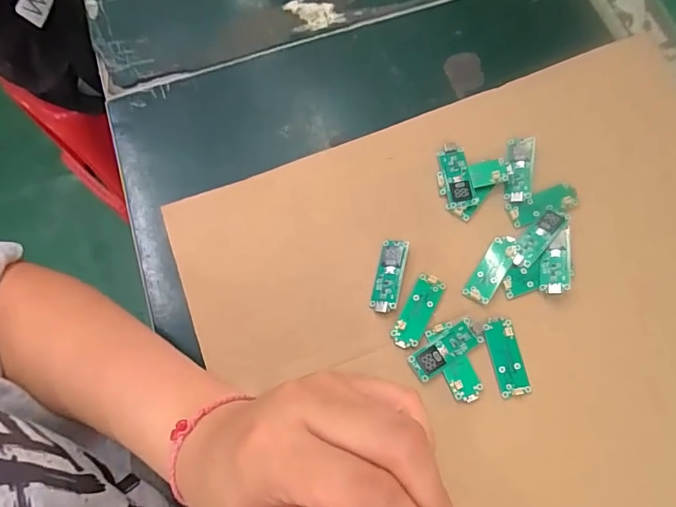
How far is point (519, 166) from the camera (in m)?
0.32
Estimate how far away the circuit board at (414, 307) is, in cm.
30.0
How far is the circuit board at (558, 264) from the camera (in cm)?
30.1
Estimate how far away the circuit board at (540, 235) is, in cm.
31.1
